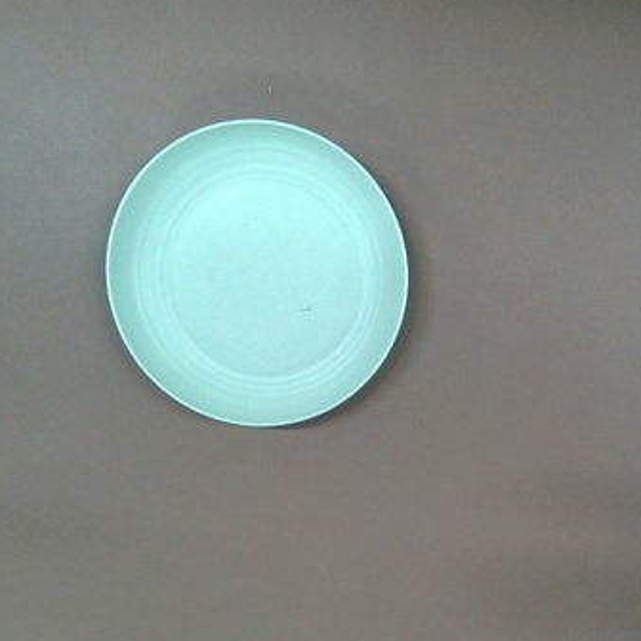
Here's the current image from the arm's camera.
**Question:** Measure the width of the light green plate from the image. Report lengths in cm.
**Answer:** It's about 22.5 centimeters across.

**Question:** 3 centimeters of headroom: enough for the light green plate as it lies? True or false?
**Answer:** true

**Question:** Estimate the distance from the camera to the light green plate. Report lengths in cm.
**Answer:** About 56.6 centimeters from the camera.

